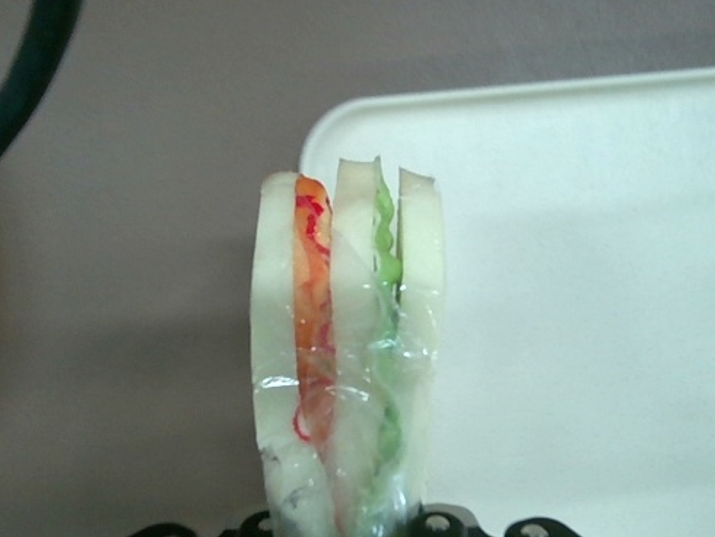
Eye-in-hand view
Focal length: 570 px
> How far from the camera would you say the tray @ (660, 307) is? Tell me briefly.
Close to 270 millimeters.
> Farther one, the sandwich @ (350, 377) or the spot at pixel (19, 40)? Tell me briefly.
The spot at pixel (19, 40), by depth.
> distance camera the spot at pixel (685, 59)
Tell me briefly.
Close to 259 millimeters.
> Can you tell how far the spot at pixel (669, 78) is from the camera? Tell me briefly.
Looks like 259 millimeters.
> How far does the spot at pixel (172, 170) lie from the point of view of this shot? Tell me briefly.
Looks like 288 millimeters.
